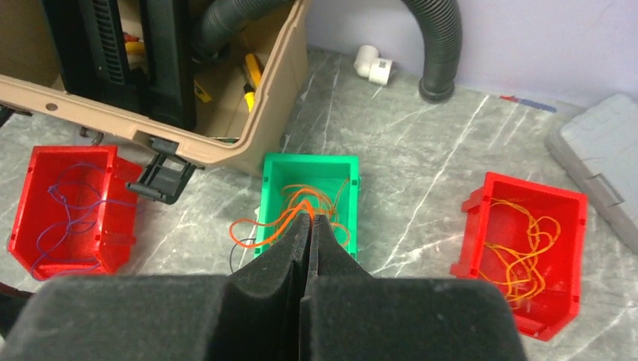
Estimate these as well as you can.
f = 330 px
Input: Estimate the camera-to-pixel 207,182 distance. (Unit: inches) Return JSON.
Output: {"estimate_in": 19.7}
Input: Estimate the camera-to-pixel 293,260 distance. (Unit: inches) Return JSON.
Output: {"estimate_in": 3.5}
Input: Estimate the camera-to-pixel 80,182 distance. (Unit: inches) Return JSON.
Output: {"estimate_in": 19.5}
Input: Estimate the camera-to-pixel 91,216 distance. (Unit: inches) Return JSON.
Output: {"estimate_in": 19.5}
